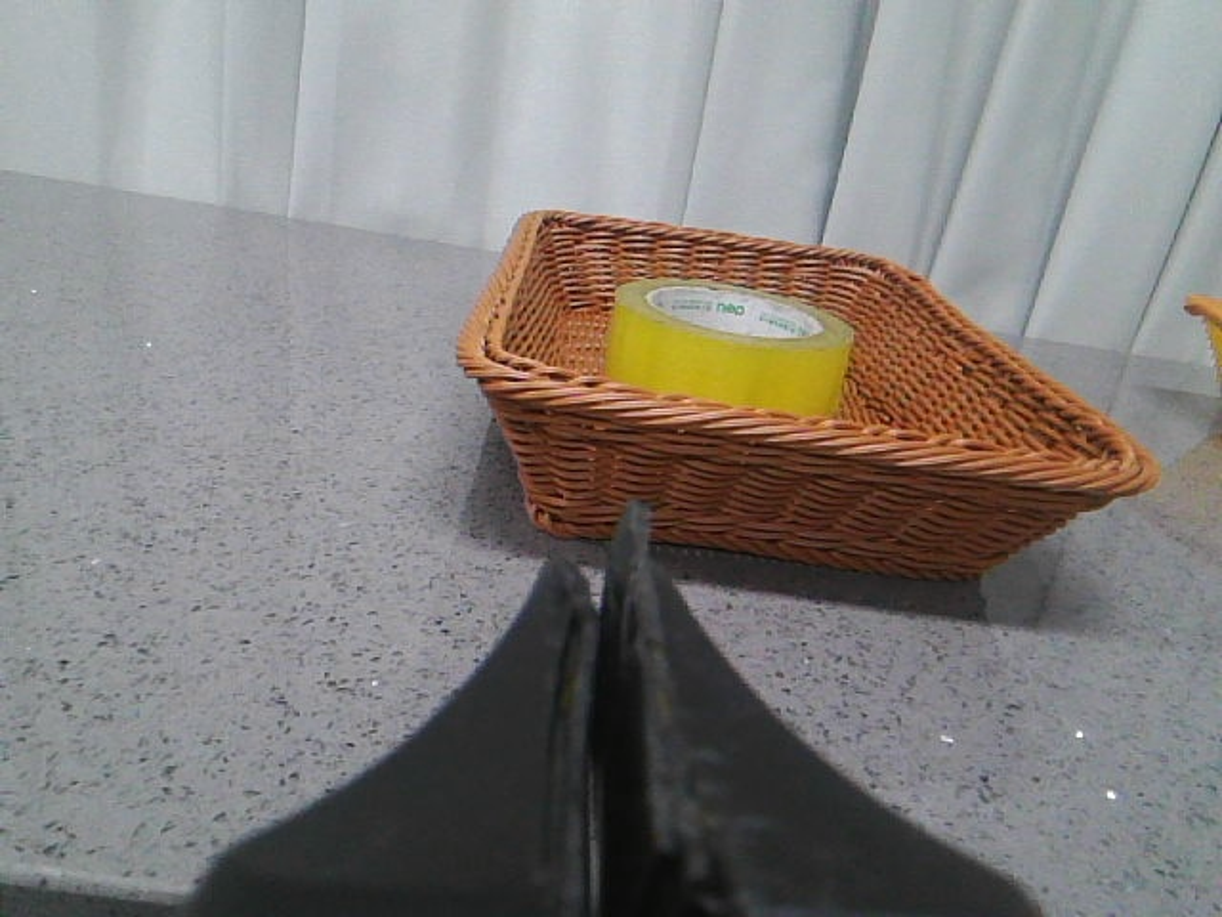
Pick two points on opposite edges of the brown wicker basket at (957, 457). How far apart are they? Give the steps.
Actual size ≈ 23.8 cm
Edge pixels: (460, 362), (1133, 439)
Apparent size = √((1133 − 460)² + (439 − 362)²) = 677 px
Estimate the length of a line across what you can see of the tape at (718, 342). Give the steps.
Actual size ≈ 10.5 cm
Edge pixels: (611, 324), (846, 364)
Apparent size = √((846 − 611)² + (364 − 324)²) = 238 px
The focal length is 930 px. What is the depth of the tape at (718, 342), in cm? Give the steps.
Distance = focal length × actual size / apparent size = 930 × 10.5 / 238 = 41.0 cm
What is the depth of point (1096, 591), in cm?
36.8
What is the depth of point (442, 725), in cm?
7.4
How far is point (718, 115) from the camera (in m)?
0.729
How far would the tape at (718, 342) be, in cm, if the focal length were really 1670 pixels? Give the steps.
Distance = focal length × actual size / apparent size = 1670 × 10.5 / 238 = 73.7 cm
